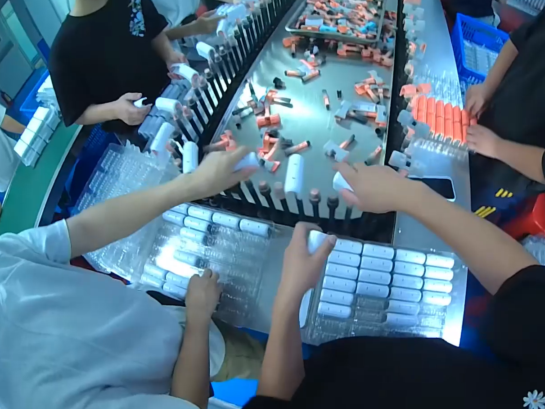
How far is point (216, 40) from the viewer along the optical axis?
1.00 m

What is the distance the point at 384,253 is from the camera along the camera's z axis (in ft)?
2.05

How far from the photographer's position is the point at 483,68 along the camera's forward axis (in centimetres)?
95.4

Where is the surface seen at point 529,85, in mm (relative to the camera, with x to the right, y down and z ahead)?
(660, -322, 441)

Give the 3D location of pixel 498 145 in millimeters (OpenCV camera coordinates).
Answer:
(633, -168, 579)

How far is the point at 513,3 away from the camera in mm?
749

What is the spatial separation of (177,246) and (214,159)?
13.37 inches

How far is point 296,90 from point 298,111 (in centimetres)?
10.2

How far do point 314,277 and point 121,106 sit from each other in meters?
0.72

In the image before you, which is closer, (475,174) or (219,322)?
(219,322)

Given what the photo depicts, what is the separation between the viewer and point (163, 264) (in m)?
0.76

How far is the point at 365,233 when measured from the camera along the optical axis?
758mm

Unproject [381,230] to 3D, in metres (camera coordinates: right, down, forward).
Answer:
(0.323, 0.080, 0.781)

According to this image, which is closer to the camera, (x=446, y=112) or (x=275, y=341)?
(x=275, y=341)

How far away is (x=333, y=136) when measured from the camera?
0.81 meters

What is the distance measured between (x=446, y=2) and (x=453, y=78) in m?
1.27

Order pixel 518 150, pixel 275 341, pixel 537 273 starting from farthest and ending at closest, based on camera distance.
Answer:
1. pixel 518 150
2. pixel 275 341
3. pixel 537 273

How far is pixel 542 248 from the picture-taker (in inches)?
27.17

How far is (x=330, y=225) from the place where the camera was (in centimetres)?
68.9

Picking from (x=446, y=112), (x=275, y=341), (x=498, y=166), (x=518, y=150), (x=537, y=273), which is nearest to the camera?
(x=537, y=273)

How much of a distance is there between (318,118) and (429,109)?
0.38 metres

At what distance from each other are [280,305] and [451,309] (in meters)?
0.46

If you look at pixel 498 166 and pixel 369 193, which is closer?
pixel 369 193
